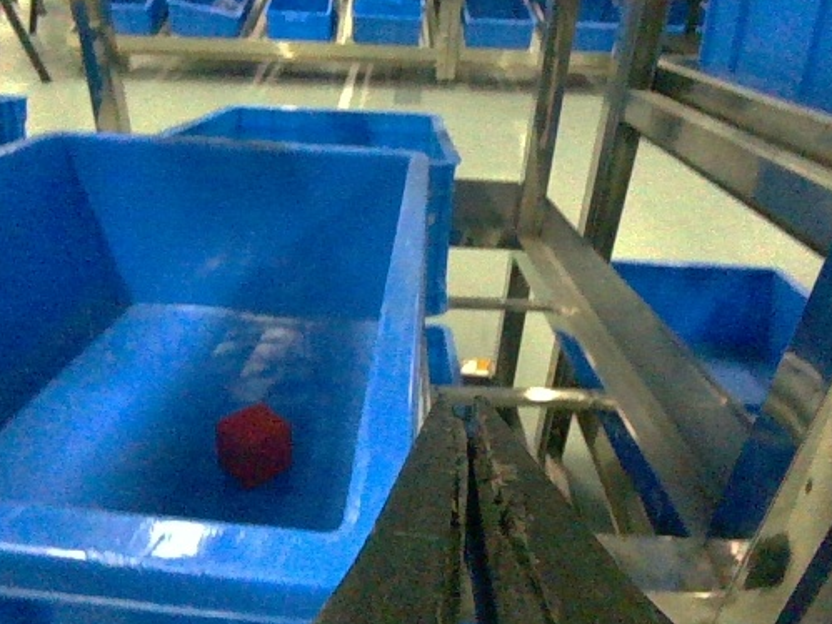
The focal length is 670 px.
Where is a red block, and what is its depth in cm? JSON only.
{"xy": [254, 437], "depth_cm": 42.4}
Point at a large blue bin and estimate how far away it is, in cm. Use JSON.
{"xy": [90, 396], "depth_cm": 51.8}
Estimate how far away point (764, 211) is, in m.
0.58
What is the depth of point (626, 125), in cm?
95.6
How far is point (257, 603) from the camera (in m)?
0.16
